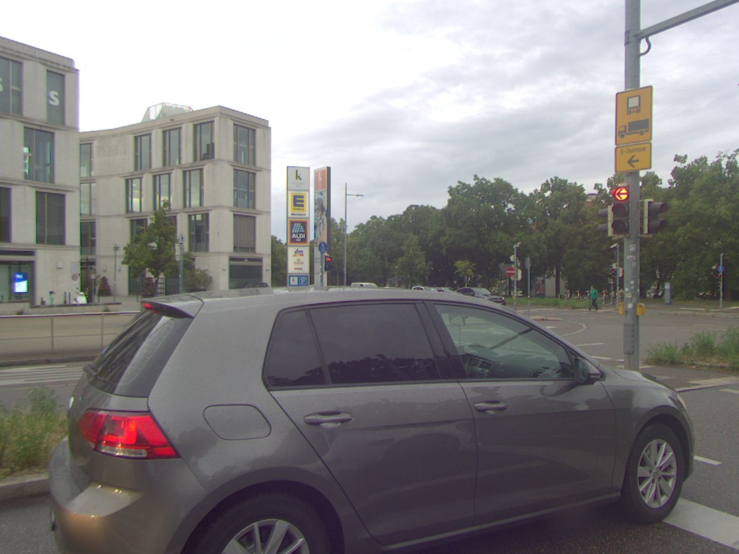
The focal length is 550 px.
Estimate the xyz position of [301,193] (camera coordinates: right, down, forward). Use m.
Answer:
(-4.92, -5.76, 39.42)

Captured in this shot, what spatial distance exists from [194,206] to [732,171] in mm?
47788

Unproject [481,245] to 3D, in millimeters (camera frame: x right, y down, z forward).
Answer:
(13287, -3646, 65160)

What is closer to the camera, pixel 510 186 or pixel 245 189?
pixel 245 189

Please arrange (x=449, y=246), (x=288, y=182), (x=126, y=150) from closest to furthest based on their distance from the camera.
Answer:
(x=288, y=182) < (x=126, y=150) < (x=449, y=246)

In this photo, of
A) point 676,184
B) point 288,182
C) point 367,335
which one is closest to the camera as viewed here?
point 367,335

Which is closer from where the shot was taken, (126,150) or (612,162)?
(612,162)

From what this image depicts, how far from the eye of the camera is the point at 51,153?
3682 centimetres

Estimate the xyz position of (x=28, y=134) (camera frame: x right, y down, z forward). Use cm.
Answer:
(-2240, -902, 3572)

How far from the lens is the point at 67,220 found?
123 ft

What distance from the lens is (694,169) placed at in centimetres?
5900

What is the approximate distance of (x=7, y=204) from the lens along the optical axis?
114 ft

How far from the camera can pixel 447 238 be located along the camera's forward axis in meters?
60.6

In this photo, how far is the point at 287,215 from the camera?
128ft

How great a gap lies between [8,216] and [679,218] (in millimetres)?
63206

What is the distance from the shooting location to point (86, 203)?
56694 millimetres

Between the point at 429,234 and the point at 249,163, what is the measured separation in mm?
25002

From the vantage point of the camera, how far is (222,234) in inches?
1906

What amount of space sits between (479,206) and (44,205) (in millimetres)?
40561

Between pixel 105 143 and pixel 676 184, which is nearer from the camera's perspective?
pixel 105 143

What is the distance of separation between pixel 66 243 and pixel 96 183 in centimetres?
2111

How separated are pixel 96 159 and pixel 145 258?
137 feet

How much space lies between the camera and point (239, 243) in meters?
50.5
